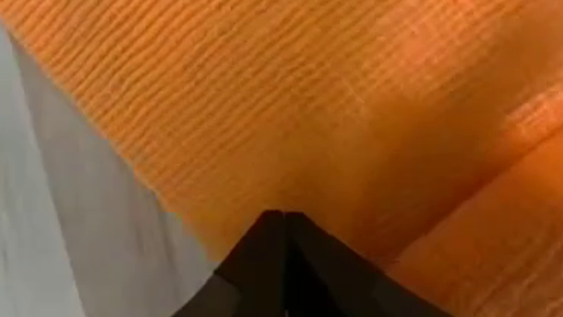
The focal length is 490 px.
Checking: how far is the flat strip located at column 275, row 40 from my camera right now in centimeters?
11

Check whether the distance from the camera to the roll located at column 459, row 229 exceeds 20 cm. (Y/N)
N

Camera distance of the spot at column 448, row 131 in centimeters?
11

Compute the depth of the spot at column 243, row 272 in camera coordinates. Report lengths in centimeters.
8

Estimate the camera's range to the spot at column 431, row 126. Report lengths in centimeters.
11

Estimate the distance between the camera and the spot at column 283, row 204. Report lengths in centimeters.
12

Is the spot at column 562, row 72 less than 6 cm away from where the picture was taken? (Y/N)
N

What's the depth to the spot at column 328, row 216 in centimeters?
12

